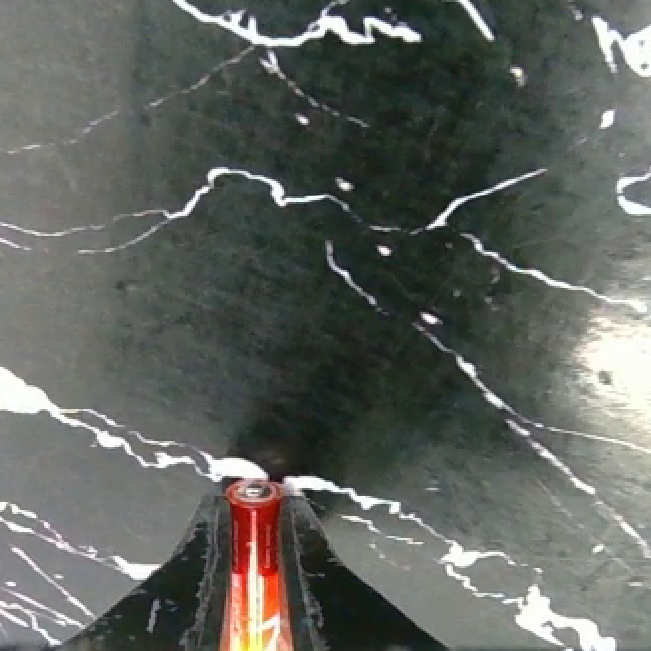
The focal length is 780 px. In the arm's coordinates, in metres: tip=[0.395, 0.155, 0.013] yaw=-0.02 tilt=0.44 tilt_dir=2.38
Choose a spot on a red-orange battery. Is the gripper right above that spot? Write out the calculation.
Red-orange battery: at (255, 499)
Going straight down, the gripper lands at: (260, 524)
Gap right in the image ~ 0.000 m
Gap up in the image ~ 0.008 m
Image right, in the arm's axes = (cos(yaw), sin(yaw)) = (cos(-0.02), sin(-0.02)) = (1.000, -0.020)
Image up, in the arm's axes = (-sin(yaw), cos(yaw)) = (0.020, 1.000)
Move = gap right * image right + gap up * image up = 0.000 * (1.000, -0.020) + 0.008 * (0.020, 1.000) = (0.000, 0.008) m
New position = tip + move = (0.395, 0.155) + (0.000, 0.008) = (0.395, 0.163) m
Distance to move = sqrt(0.000**2 + 0.008**2) = 0.008 m
Lined up (within 0.02 m)? 0.008 < 0.02, so yes
